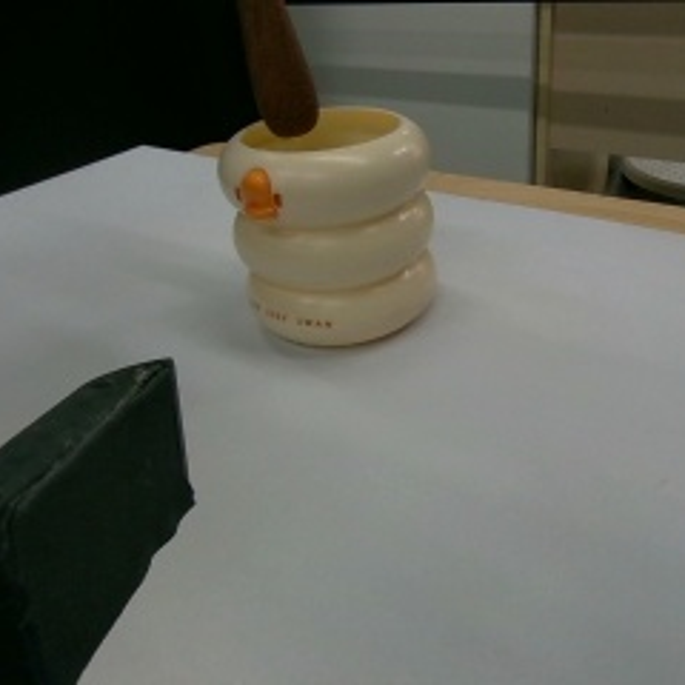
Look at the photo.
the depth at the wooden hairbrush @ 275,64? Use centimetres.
roughly 27.9 cm

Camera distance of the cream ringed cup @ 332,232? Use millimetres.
roughly 283 mm

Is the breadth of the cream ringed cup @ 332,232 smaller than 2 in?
no

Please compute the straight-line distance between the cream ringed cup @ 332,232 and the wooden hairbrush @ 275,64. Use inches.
roughly 3.1 in

